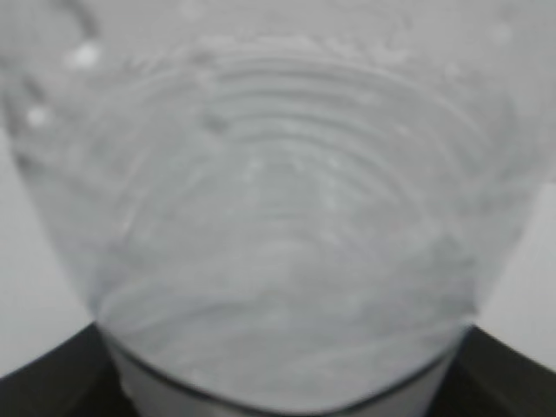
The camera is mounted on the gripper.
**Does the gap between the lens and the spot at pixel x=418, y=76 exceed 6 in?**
yes

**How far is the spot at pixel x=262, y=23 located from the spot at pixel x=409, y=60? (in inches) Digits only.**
5

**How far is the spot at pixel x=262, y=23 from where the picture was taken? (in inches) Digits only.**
14

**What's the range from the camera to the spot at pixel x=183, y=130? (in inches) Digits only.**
13

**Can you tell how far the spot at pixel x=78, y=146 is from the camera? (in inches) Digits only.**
12

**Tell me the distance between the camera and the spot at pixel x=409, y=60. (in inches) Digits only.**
14

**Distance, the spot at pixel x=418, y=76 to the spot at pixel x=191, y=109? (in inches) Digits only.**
8

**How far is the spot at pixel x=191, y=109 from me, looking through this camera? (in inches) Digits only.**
13

